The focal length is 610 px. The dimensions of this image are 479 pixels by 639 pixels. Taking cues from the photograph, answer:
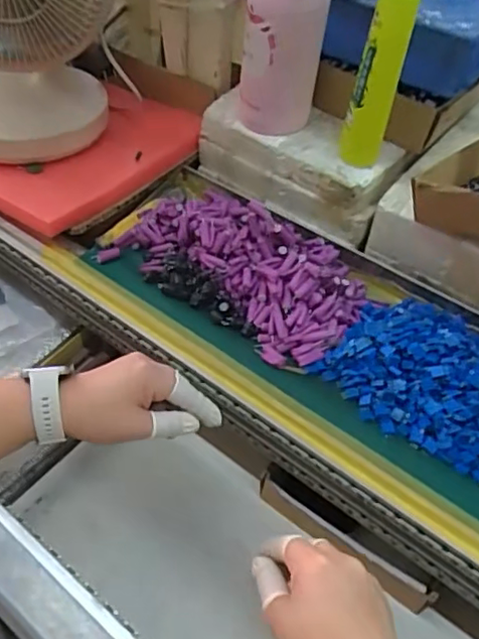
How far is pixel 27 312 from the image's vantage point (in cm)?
66.4

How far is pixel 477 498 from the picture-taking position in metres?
0.472

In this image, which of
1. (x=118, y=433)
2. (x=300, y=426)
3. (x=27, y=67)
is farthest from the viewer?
(x=27, y=67)

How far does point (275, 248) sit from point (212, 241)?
0.061 metres

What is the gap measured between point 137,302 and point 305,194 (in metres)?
0.225

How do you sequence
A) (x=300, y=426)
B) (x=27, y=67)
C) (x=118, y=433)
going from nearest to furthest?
(x=118, y=433)
(x=300, y=426)
(x=27, y=67)

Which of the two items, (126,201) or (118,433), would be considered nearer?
(118,433)

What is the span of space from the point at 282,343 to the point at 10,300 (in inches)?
13.10

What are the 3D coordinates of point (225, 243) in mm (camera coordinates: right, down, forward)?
(-14, -74, 590)

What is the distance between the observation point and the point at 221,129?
68.0cm

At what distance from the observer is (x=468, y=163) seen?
2.019ft

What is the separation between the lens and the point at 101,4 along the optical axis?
0.580 metres

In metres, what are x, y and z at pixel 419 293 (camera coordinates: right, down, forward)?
(0.169, -0.024, 0.597)

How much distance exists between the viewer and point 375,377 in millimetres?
523

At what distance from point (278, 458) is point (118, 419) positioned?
15.2 centimetres

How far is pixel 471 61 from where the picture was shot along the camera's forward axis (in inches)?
26.01

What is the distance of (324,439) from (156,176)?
362 mm

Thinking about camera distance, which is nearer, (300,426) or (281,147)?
(300,426)

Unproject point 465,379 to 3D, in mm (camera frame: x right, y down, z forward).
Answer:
(182, 49, 514)

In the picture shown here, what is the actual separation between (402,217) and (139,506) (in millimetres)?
379

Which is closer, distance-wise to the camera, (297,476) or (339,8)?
(297,476)

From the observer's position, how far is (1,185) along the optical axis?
0.622 meters

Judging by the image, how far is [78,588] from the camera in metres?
0.407
